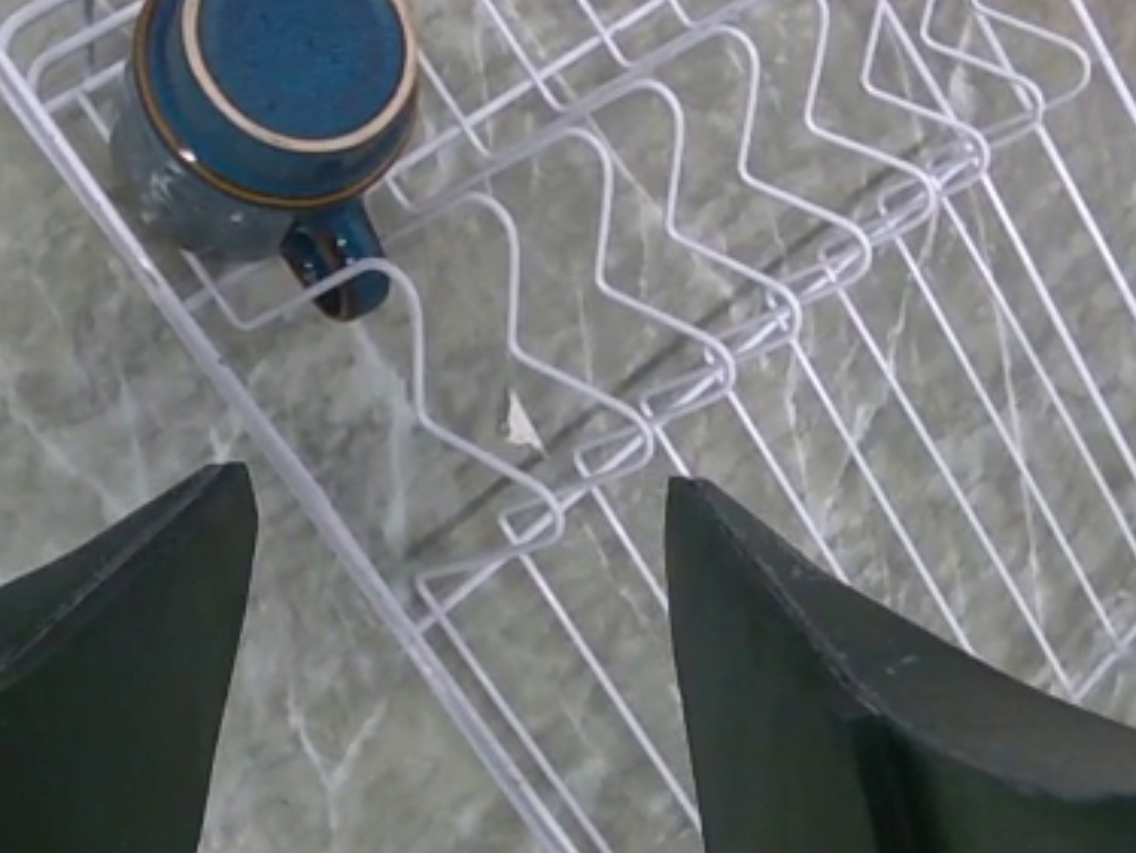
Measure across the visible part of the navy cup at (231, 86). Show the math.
Actual span ≈ 6.1 cm
Endpoints: (126, 61), (409, 130)
Span in pixels = sqrt((409 - 126)^2 + (130 - 61)^2) = 291 px
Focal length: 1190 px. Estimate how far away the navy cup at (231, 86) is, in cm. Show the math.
Depth = focal length * actual span / span in pixels = 1190 * 6.1 / 291 = 24.9 cm
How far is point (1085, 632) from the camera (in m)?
0.476
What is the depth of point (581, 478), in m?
0.388
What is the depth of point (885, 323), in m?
0.445
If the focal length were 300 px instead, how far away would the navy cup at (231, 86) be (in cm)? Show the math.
Depth = focal length * actual span / span in pixels = 300 * 6.1 / 291 = 6.3 cm
